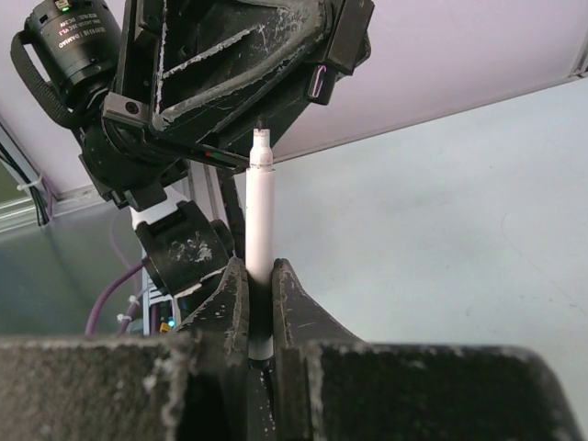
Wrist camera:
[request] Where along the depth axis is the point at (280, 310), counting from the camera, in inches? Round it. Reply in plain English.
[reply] Maybe 4 inches.
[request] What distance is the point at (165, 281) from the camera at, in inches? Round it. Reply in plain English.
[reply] It's about 14 inches away.
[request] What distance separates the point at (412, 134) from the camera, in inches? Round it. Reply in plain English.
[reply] Estimated at 26 inches.
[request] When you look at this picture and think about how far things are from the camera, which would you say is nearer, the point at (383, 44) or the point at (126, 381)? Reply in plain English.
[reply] The point at (126, 381) is in front.
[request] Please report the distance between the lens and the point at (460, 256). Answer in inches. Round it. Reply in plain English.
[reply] Maybe 19 inches.
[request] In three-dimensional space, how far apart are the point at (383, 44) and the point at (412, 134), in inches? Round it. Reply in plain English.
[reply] That's roughly 6 inches.
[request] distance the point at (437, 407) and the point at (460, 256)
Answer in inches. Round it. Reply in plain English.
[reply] Roughly 20 inches in a straight line.
